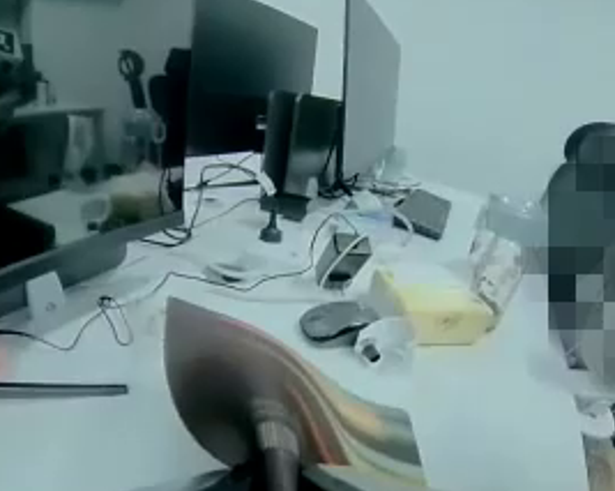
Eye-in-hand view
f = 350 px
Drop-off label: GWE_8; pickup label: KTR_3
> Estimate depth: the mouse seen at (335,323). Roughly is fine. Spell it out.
three hundred seventy-one millimetres
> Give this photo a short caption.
Cluttered white desk with monitors and cables
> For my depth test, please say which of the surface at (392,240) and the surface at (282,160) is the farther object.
the surface at (282,160)
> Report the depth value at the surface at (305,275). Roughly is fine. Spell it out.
five hundred seventeen millimetres
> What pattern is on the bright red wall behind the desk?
The wall isn't red; it's plain and pale.
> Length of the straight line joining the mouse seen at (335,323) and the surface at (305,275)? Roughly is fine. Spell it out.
one hundred fifty-five millimetres
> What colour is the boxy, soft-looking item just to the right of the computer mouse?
Yellow
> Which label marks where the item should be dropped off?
GWE_8
